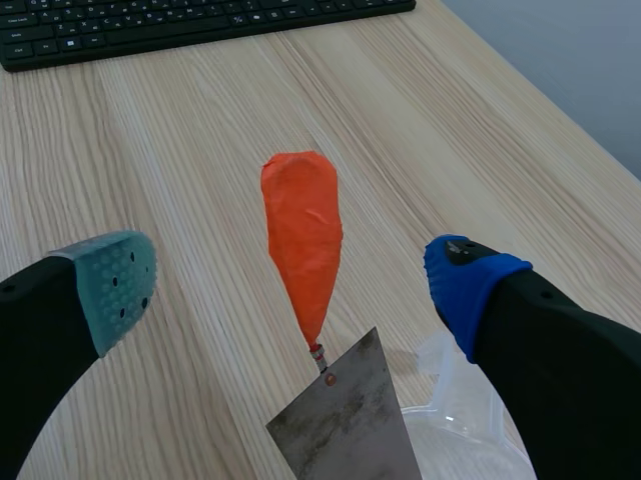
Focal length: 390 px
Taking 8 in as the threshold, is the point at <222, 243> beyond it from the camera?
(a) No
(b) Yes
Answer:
(b) Yes
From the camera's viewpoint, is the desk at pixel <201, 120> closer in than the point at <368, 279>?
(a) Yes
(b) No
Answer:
(b) No
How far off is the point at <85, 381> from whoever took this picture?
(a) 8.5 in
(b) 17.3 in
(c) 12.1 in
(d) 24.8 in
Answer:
(a) 8.5 in
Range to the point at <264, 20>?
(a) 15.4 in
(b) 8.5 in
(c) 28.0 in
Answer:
(a) 15.4 in
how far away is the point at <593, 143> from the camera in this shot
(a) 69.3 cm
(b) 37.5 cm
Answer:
(b) 37.5 cm
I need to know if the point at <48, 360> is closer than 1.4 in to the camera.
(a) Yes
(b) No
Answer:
(b) No
